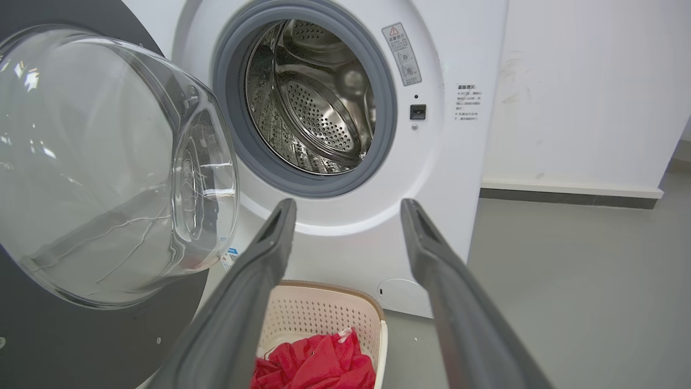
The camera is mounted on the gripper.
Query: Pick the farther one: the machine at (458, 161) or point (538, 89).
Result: Point (538, 89)
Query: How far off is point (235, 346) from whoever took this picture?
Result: 6.4 centimetres
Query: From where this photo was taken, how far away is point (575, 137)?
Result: 83.2 centimetres
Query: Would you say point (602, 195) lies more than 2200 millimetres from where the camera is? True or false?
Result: False
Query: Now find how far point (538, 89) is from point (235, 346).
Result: 103.3 centimetres
